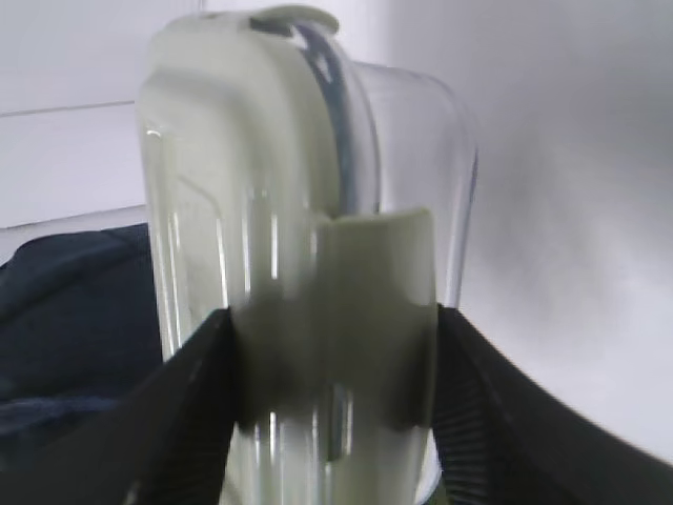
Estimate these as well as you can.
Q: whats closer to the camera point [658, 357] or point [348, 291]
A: point [348, 291]
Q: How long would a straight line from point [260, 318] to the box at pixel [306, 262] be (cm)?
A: 1.8
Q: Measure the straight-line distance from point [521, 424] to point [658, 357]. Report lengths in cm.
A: 11.0
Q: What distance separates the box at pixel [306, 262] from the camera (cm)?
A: 9.0
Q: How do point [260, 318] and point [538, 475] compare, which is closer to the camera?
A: point [538, 475]
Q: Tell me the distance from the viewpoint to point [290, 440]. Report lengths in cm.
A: 10.4
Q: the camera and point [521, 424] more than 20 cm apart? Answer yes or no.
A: no
